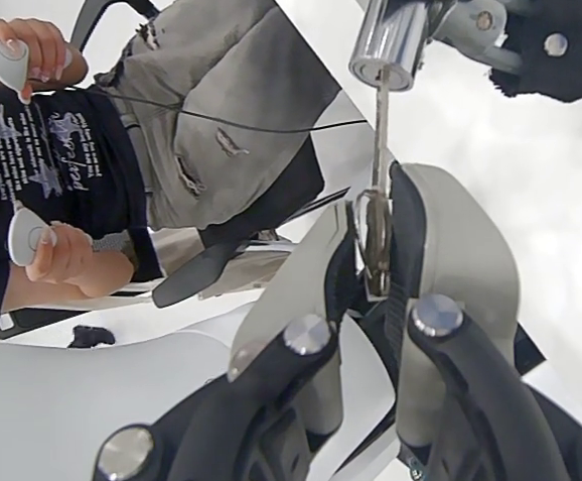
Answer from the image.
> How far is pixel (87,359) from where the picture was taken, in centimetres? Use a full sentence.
The z-distance from the camera to pixel (87,359) is 39.1 centimetres.
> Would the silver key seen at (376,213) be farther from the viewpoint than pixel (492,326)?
Yes
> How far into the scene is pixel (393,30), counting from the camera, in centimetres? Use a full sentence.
Measured from the camera, pixel (393,30) is 11.8 centimetres away.
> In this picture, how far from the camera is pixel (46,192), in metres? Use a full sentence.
In this image, the depth of pixel (46,192) is roughly 0.799 metres.
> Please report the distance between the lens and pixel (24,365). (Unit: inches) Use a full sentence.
Measured from the camera, pixel (24,365) is 13.7 inches away.
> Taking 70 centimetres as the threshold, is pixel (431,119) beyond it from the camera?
No
